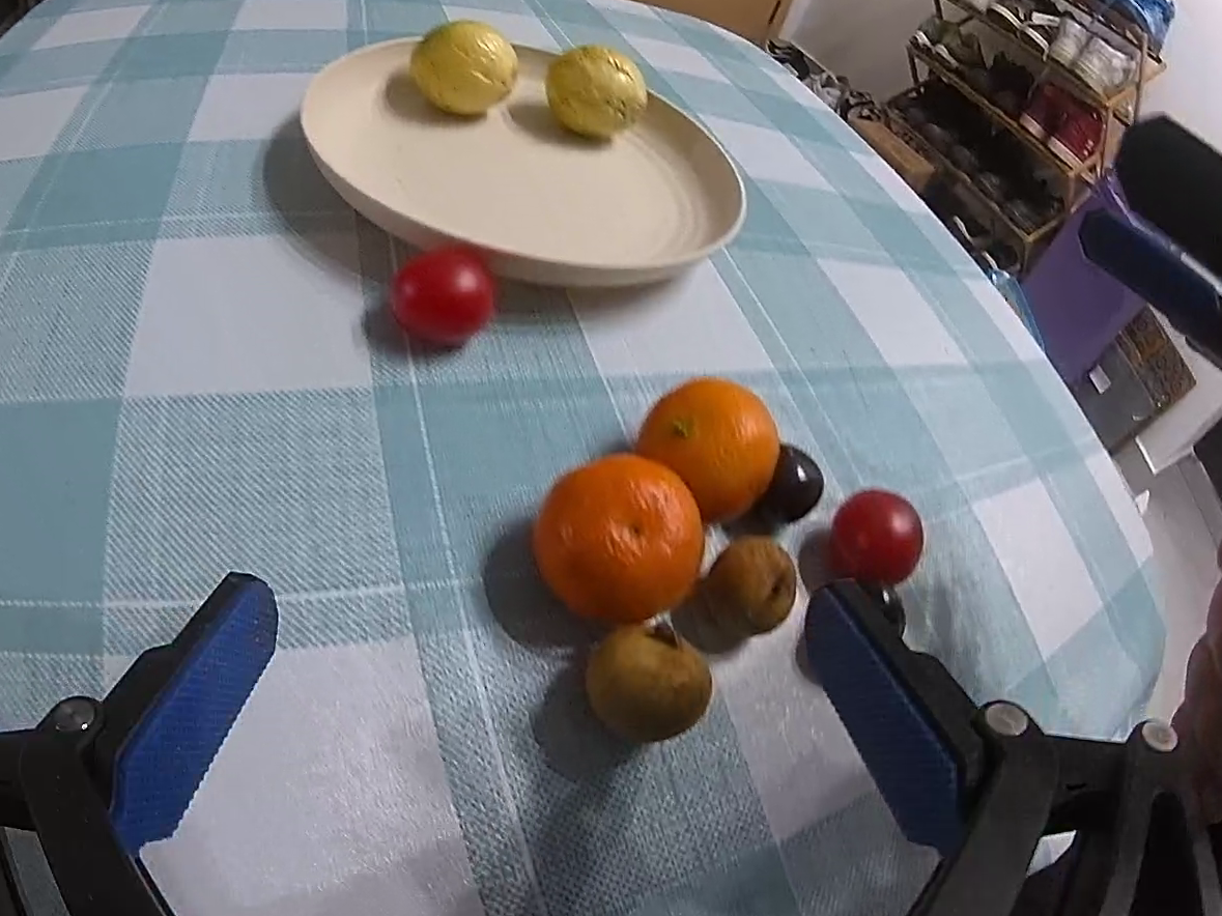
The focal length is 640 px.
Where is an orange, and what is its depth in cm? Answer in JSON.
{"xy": [618, 530], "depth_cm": 15.8}
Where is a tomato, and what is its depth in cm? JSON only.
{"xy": [445, 290], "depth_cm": 21.0}
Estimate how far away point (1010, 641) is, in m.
0.21
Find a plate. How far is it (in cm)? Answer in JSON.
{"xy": [560, 206], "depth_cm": 29.8}
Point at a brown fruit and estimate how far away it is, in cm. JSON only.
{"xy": [647, 679], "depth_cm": 14.2}
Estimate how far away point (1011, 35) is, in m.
1.26
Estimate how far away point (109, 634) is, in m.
0.13
